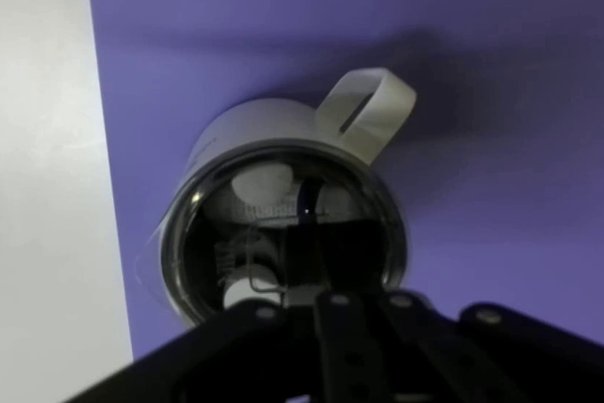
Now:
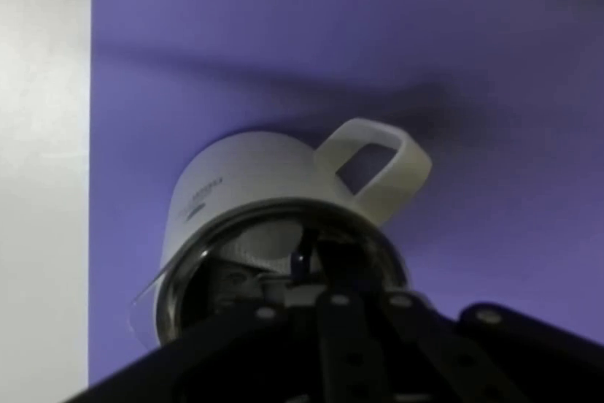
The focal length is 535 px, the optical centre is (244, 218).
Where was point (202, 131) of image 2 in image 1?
[208, 106]
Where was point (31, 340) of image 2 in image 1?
[77, 323]
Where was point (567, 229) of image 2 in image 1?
[598, 163]
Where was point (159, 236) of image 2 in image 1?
hidden
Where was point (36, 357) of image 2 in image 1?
[83, 339]
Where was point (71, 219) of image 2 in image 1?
[98, 204]
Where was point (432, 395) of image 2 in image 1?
on the gripper
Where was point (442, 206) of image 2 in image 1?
[458, 153]
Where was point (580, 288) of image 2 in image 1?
out of view
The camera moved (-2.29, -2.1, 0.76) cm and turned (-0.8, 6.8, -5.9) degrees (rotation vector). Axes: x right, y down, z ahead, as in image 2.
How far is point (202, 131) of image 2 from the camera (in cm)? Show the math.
Same point in image 1: (208, 106)
Lens distortion: small
Corrected for the turn = (208, 106) rotated by (0.8, -6.8, 5.9) degrees = (156, 90)
Disparity in x = 156 - 202 = -46 px
Pixels from centre = 156 - 244 = -88 px
Depth = (focal length · move right - pixels from centre · move ahead) / disparity = (535 · (-2.29) - (-88) · 0.76) / (-46) = (-1225.15 - (-66.88)) / (-46) = -1158.27 / (-46) = 25.2 cm
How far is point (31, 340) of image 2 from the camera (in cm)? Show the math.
Same point in image 1: (77, 323)
Lens distortion: small
Corrected for the turn = (77, 323) rotated by (0.8, -6.8, 5.9) degrees = (-5, 298)
Disparity in y = 298 - 340 = -42 px
Pixels from centre = 298 - 218 = 80 px
Depth = (focal length · move down - pixels from centre · move ahead) / disparity = (535 · (-2.1) - 80 · 0.76) / (-42) = (-1123.5 - 60.8) / (-42) = -1184.3 / (-42) = 28.2 cm
